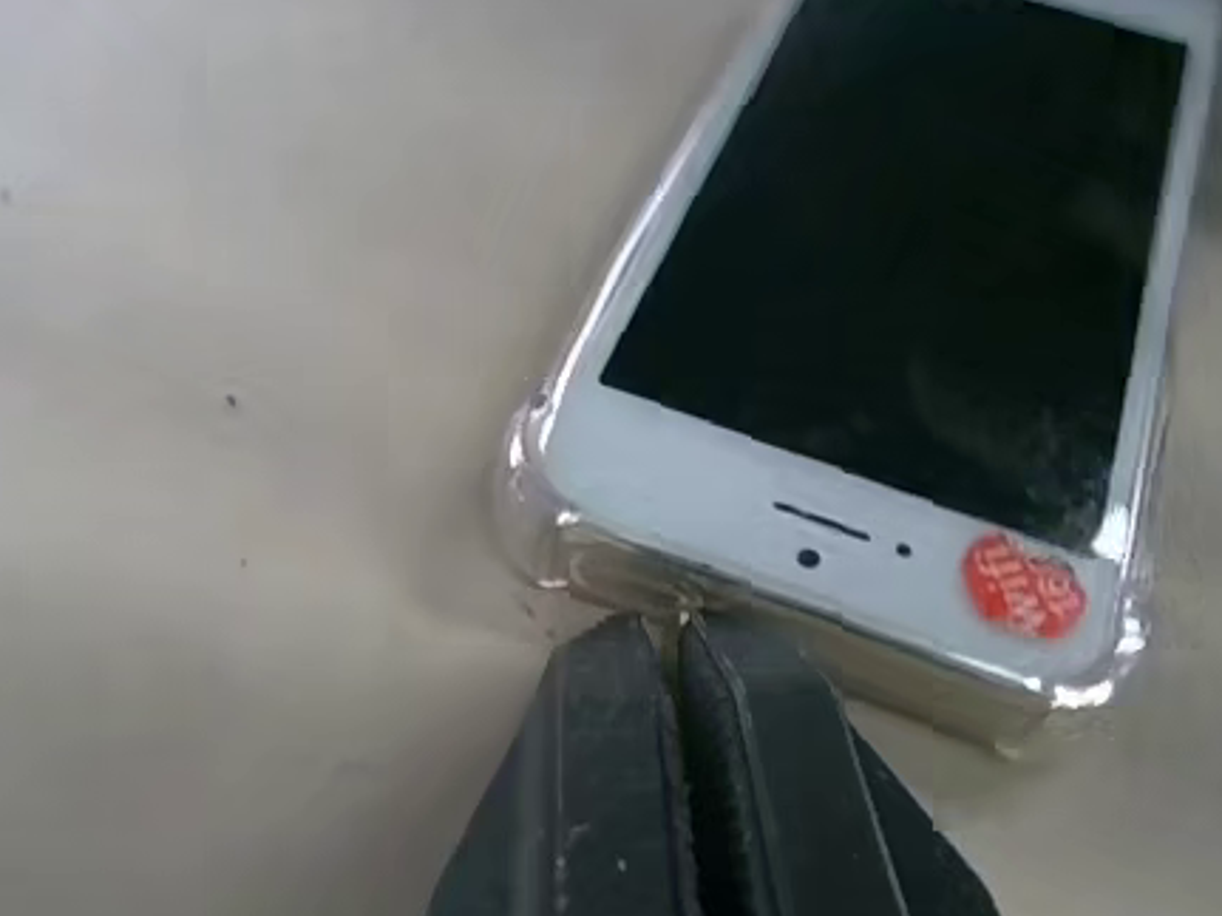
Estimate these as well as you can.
Width-wise, the small red sticker comes in at 1.1 cm.
The distance from the camera to the small red sticker comes out to 10.4 cm.
